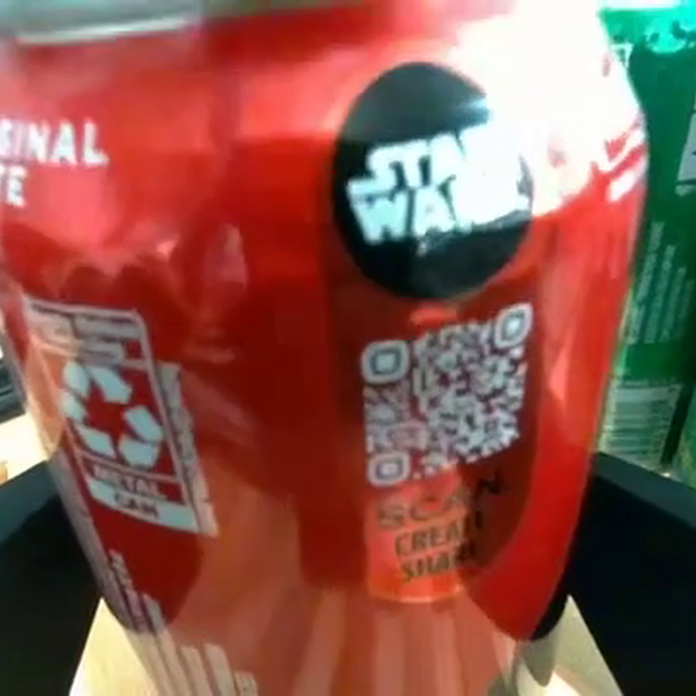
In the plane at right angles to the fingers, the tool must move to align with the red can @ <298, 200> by 9 millimeters left and 50 millimeters up.
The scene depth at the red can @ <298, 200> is 47 millimeters.
